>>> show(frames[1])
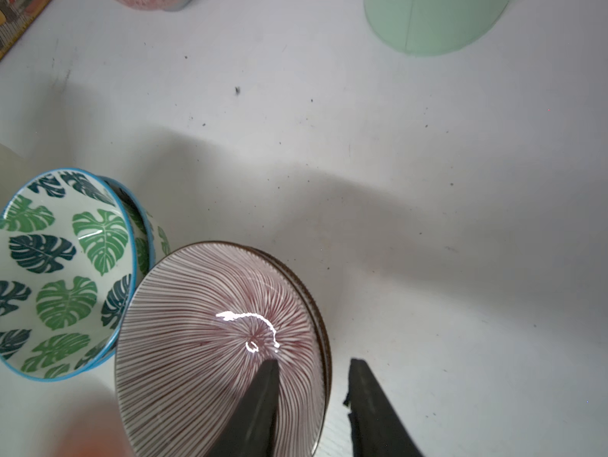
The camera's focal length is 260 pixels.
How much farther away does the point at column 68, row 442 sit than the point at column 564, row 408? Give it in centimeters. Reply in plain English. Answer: Looks like 8.2 centimeters.
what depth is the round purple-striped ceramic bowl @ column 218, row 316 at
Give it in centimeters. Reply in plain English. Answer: I'd say 16.3 centimeters.
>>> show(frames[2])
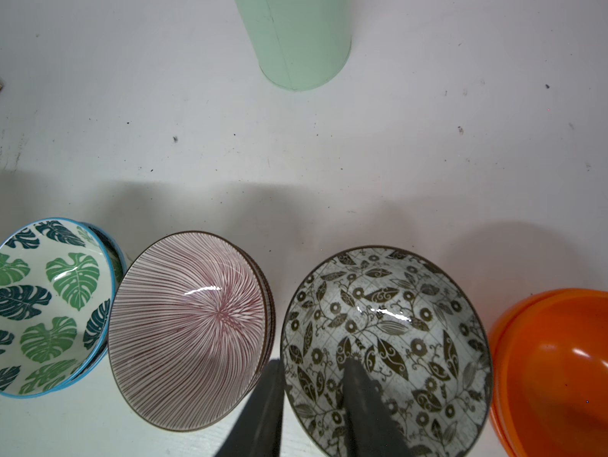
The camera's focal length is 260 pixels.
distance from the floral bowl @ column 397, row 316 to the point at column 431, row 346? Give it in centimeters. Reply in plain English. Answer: Around 2.7 centimeters.
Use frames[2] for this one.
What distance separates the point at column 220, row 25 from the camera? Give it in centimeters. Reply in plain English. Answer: 31.3 centimeters, roughly.
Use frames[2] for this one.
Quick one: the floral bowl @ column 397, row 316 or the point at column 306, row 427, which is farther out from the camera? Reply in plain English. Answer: The floral bowl @ column 397, row 316, by depth.
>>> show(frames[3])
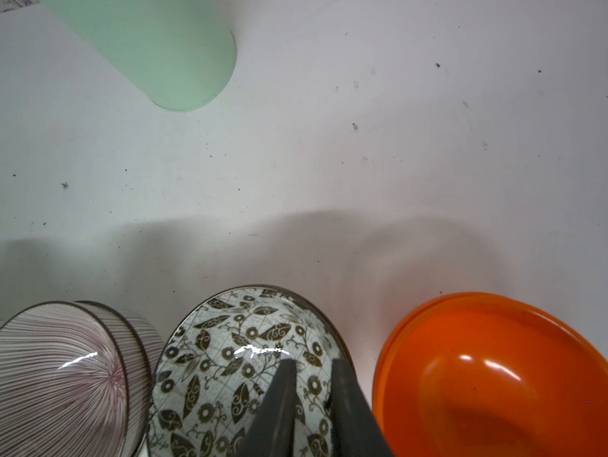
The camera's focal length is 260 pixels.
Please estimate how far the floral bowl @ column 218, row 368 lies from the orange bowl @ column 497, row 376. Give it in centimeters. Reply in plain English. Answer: Roughly 17.9 centimeters.
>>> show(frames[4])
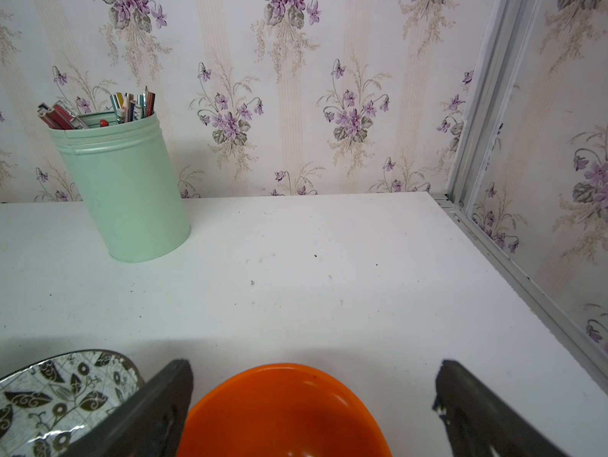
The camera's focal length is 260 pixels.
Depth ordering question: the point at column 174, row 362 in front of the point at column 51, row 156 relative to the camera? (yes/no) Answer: yes
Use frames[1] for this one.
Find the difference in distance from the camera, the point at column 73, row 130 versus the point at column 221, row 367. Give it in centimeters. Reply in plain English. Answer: It's 10.6 centimeters farther away.
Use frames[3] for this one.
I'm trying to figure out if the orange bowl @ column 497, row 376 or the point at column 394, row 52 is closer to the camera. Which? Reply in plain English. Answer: I'd say the orange bowl @ column 497, row 376.
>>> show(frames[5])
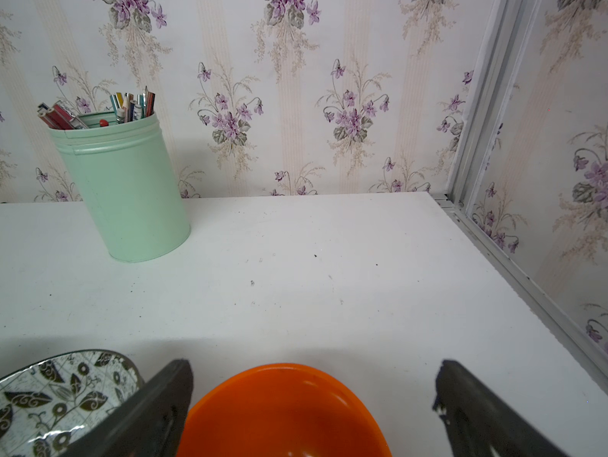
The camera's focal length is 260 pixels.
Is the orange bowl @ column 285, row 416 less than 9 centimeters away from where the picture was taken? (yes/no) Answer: no
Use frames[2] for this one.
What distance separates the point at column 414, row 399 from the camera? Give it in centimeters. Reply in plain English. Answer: Roughly 16.5 centimeters.
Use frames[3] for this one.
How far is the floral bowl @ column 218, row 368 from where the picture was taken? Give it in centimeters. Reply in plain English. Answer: Roughly 17.8 centimeters from the viewpoint.
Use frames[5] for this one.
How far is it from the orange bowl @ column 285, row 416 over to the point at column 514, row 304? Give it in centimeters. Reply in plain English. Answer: About 26.2 centimeters apart.
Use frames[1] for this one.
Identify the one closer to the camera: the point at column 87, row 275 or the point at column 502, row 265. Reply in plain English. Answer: The point at column 502, row 265 sits closer.
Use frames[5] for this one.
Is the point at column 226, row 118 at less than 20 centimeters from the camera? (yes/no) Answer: no
